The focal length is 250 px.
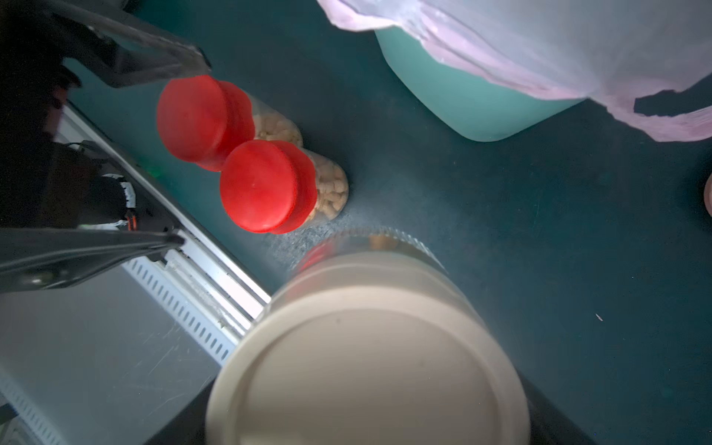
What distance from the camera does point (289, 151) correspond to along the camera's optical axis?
189 mm

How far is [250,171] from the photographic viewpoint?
0.180 m

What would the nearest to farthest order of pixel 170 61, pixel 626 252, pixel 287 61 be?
pixel 170 61 < pixel 626 252 < pixel 287 61

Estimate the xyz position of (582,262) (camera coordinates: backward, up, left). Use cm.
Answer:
(-25.5, -4.4, -22.2)

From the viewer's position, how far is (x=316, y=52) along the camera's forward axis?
0.305m

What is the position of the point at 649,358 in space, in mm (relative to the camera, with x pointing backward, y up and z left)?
(-247, -132, -282)

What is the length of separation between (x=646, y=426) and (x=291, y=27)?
56.5 centimetres

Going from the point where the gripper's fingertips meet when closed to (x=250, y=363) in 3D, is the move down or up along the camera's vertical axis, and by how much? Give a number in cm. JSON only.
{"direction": "up", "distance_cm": 1.9}

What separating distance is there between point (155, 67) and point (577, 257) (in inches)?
14.75

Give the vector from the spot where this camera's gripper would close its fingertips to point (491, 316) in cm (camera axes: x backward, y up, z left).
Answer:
(-18.2, -5.3, -14.0)

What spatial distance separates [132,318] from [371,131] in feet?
1.465

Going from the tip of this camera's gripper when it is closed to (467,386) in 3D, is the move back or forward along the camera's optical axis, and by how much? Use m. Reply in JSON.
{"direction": "back", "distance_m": 0.036}

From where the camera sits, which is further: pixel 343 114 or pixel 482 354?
pixel 343 114

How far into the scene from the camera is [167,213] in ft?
1.141

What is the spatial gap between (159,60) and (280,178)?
88 mm

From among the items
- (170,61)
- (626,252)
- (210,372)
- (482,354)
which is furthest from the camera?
(210,372)

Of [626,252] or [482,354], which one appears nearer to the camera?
[482,354]

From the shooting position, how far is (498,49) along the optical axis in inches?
3.25

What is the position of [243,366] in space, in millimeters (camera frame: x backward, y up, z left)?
(-58, -32, 28)

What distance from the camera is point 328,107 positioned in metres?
0.305

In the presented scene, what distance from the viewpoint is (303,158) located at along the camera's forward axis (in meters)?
0.197

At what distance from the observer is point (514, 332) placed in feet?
0.896

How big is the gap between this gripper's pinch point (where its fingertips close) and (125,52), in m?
0.200

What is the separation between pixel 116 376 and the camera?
39.7cm

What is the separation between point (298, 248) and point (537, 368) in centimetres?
30.0

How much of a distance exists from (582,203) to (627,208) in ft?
0.130

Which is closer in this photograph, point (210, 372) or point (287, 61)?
point (287, 61)
